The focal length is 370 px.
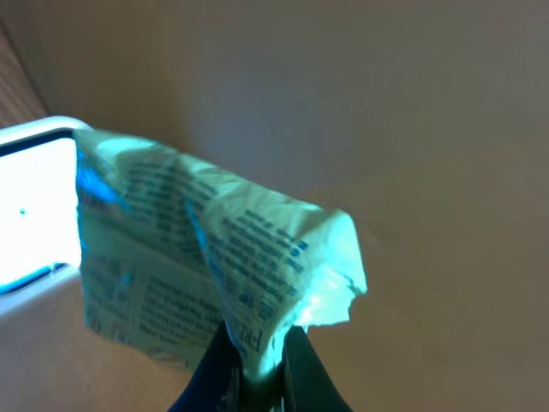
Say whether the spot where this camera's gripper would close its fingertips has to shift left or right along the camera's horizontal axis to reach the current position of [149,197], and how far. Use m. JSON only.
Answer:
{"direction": "left", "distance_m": 0.035}

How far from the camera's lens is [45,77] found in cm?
29.9

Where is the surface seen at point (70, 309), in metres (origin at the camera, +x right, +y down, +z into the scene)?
(-0.155, 0.079, 0.280)

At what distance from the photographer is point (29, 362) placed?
0.251m

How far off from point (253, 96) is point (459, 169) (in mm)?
127

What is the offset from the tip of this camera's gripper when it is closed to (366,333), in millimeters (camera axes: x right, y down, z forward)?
(67, 57, 172)

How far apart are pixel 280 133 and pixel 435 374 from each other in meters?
0.196

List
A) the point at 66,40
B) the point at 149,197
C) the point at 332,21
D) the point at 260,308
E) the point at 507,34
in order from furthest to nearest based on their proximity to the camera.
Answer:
the point at 66,40 → the point at 332,21 → the point at 507,34 → the point at 149,197 → the point at 260,308

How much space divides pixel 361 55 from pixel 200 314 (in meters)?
0.158

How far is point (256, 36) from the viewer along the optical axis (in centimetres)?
21.6

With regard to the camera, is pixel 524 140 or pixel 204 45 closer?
pixel 524 140

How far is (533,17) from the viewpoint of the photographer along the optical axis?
0.160 meters

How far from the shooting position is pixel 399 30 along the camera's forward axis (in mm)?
183

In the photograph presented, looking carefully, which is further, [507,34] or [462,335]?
[462,335]

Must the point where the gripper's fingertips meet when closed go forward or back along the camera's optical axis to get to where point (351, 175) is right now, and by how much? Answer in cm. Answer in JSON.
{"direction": "forward", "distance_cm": 12.9}

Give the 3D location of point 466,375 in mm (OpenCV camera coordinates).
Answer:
(128, 113, 247)

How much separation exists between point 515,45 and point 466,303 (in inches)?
5.68

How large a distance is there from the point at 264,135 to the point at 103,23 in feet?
0.466

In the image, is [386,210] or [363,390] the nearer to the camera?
[386,210]

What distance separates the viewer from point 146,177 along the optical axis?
0.105 meters

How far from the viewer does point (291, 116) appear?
0.744ft

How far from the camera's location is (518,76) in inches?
6.66

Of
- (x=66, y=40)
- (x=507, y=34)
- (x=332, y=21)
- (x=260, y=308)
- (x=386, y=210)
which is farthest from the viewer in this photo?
(x=66, y=40)

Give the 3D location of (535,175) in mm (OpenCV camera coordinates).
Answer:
(128, -15, 181)

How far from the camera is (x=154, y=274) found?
108 millimetres

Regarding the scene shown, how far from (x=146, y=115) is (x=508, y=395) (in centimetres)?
31.2

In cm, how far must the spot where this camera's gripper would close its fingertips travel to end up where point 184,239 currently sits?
3.5
